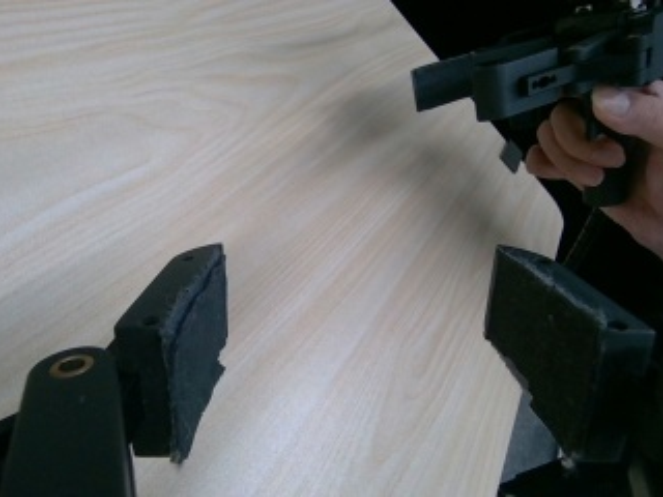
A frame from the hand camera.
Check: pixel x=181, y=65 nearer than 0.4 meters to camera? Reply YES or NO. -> YES
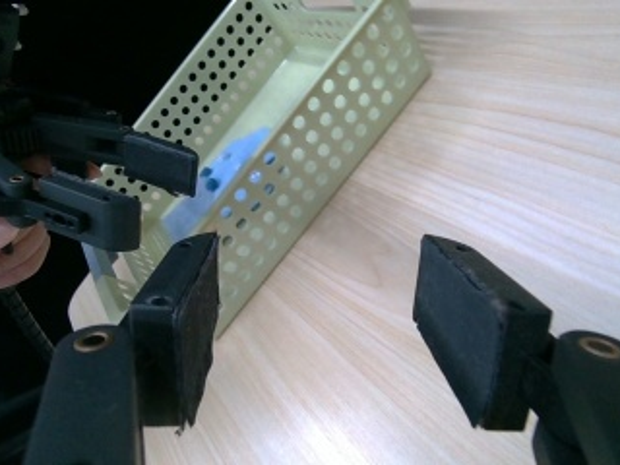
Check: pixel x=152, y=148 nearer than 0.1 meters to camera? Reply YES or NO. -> NO
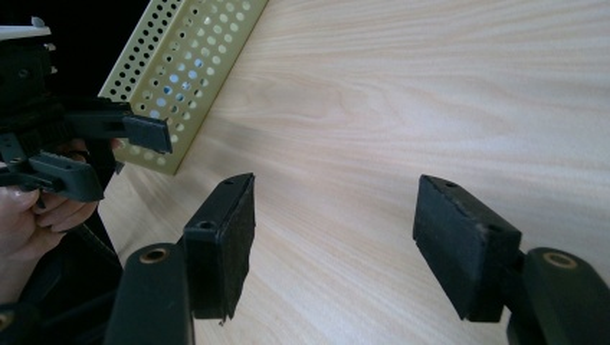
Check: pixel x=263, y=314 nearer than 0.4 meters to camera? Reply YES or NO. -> YES
